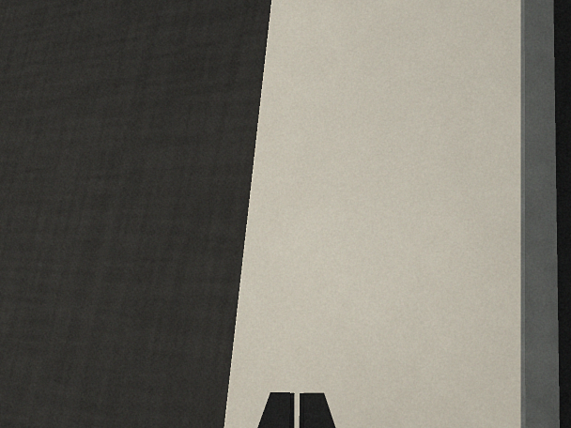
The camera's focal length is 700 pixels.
* **the box at (404, 206) depth estimate:** 188 millimetres
* **camera-to-pixel (391, 115) distance:** 198 millimetres
* **end effector to pixel (162, 152) axial:** 163 millimetres
